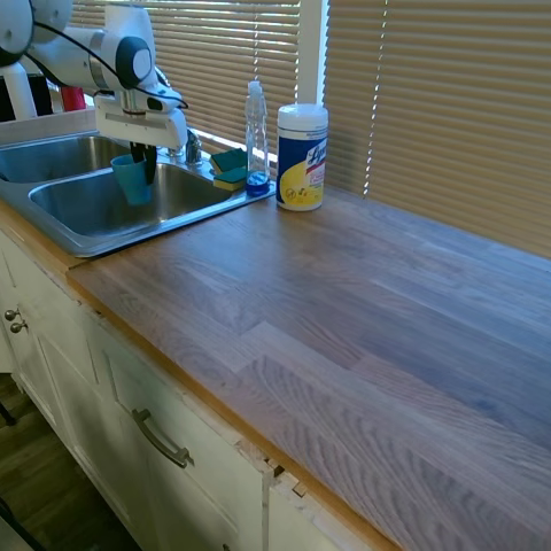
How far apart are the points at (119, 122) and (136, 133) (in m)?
0.04
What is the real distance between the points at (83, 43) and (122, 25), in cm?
7.3
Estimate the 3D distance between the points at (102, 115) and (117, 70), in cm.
21.7
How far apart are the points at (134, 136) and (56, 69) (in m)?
0.21
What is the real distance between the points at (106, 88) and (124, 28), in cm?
10.5
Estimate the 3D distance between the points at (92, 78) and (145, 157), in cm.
23.0
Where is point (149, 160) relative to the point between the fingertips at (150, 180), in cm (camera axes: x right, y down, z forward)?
0.9, -3.5, -4.5
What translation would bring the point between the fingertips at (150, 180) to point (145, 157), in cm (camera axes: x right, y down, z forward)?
-0.2, -4.1, -4.2
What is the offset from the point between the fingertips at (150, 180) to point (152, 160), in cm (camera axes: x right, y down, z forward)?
1.5, -3.5, -4.7
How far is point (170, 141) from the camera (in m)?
0.93
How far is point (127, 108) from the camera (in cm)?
88.8
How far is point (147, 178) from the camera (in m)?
1.01
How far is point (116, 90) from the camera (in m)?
0.79
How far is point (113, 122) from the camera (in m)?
0.95
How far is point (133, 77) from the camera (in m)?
0.78
